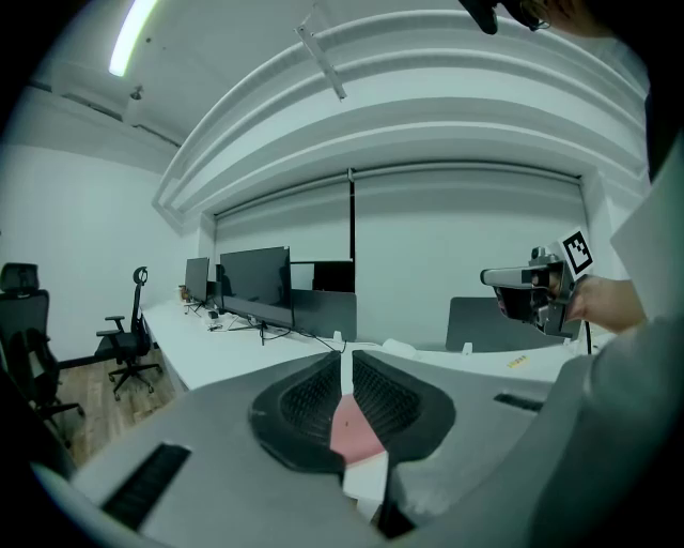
Query: Roughly how much farther back than pixel <398, 374> is pixel <214, 191>? (in centimeters) Reply in plain English.
Result: The camera's distance to pixel <214, 191> is greater than its distance to pixel <398, 374> by 133.7 cm.
Query: So which is further, pixel <471, 184> or pixel <274, 204>? Reply in plain English.
Result: Measured from the camera, the farther of pixel <471, 184> and pixel <274, 204> is pixel <274, 204>.
Query: Looking at this photo, what's the depth of pixel <328, 371>? (in centimeters) Reply in plain English.
Result: Pixel <328, 371> has a depth from the camera of 9.0 cm.
Query: How far away from the viewer does pixel <452, 214> sit? (in centimeters) Reply in plain English.
Result: Pixel <452, 214> lies at roughly 81.1 cm from the camera.
Query: Checking: how far is pixel <259, 210> from my camera right now? (in centimeters) Reply in plain English.
Result: The distance from the camera to pixel <259, 210> comes out to 139.1 cm.
Query: dist pixel <398, 374> to pixel <328, 371>? (in centimeters) Reply in plain English.
Result: The distance separating pixel <398, 374> and pixel <328, 371> is roughly 4.3 cm.
